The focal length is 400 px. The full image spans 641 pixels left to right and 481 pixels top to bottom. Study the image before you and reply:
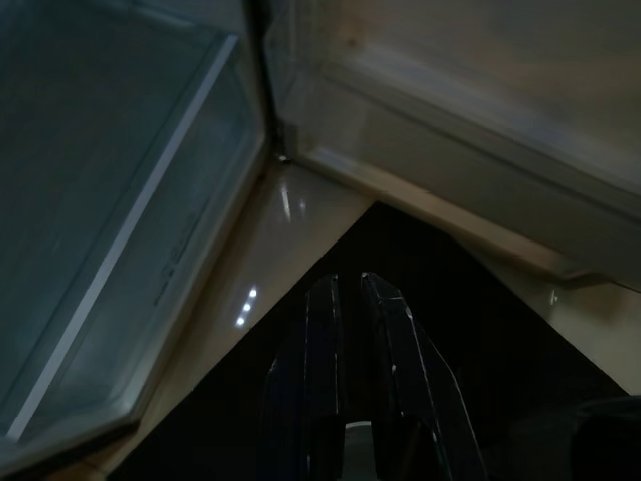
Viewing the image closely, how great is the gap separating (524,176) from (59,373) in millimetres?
523

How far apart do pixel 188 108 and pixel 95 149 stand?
0.114 meters

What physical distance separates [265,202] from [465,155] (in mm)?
382

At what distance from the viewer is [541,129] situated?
378 mm

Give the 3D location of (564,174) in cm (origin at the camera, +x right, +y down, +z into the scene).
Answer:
(23.4, -6.5, 39.0)

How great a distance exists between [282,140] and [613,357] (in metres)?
0.650

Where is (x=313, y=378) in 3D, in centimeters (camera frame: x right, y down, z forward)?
(-0.2, 2.5, 7.3)

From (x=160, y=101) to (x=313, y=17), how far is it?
0.200 m

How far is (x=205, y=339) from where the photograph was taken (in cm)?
66.3

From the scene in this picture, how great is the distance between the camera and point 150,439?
2.070ft

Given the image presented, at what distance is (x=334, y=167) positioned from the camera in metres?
0.666

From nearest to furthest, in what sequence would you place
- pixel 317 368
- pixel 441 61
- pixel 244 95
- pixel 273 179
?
pixel 317 368, pixel 441 61, pixel 244 95, pixel 273 179

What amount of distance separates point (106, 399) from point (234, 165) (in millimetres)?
384

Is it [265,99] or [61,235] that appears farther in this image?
[265,99]

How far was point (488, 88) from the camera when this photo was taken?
1.228ft

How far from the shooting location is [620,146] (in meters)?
0.359

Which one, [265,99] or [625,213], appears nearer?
[625,213]

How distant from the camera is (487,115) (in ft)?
1.277

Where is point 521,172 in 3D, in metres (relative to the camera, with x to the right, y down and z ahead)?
(0.203, -0.071, 0.412)

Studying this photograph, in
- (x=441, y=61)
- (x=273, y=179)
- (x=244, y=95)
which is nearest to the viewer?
(x=441, y=61)

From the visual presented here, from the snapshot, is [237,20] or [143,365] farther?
[143,365]

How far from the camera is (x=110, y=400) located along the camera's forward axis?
562 millimetres

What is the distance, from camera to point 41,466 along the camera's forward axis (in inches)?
15.56
